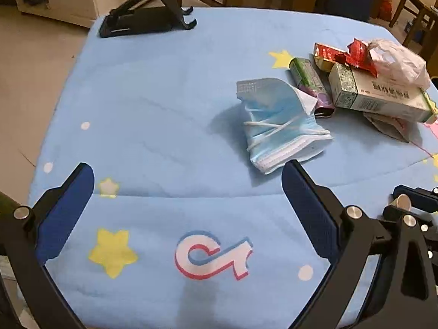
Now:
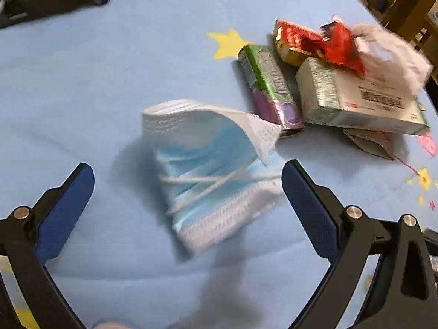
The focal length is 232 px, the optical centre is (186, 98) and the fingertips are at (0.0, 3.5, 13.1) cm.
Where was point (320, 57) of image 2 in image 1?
[345, 64]
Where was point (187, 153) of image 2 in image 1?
[262, 106]
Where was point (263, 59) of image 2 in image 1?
[305, 66]
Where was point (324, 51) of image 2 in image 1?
[346, 59]
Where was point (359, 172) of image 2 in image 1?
[378, 147]
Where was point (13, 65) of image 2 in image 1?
[123, 62]
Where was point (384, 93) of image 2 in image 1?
[393, 87]
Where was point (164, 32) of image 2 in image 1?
[237, 49]
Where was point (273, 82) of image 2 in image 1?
[313, 80]
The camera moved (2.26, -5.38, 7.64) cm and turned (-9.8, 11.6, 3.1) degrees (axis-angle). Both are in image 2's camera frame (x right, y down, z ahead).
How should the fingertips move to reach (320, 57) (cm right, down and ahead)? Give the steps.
Same point in image 1: (345, 64)
Lens distortion: too large to triangulate
Depth by eye ~ 15.1 cm
Right of the camera ~ 10.0 cm
Down from the camera ~ -3.1 cm
From the fingertips = (right, down, depth) - fingertips = (10.0, -3.1, 15.1) - (0.0, 3.5, 13.1) = (10.0, -6.6, 2.0) cm
Is that point where the fingertips would close? no
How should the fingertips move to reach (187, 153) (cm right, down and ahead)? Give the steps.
Same point in image 1: (262, 106)
Lens distortion: small
Without the rotation = (262, 106) rotated by (9.8, -11.6, -3.1) degrees = (212, 64)
Parallax in y = 64 - 153 = -89 px
Pixels from centre = 64 - 98 = -34 px
Depth = (focal length * move down - pixels from centre * move ahead) / parallax = (232 * (-5.38) - (-34) * 7.64) / (-89) = (-1248.16 - (-259.76)) / (-89) = -988.4 / (-89) = 11.1 cm
Right of the camera = (x - centre x) * depth / focal length = (187 - 186) * 11.1 / 232 = 0.0 cm
Down from the camera = (y - centre y) * depth / focal length = (153 - 98) * 11.1 / 232 = 2.6 cm
From the fingertips = (right, down, depth) - fingertips = (0.0, 2.6, 11.1) - (0.0, 3.5, 13.1) = (0.0, -0.9, -2.0) cm
Is that point where the fingertips would close? maybe
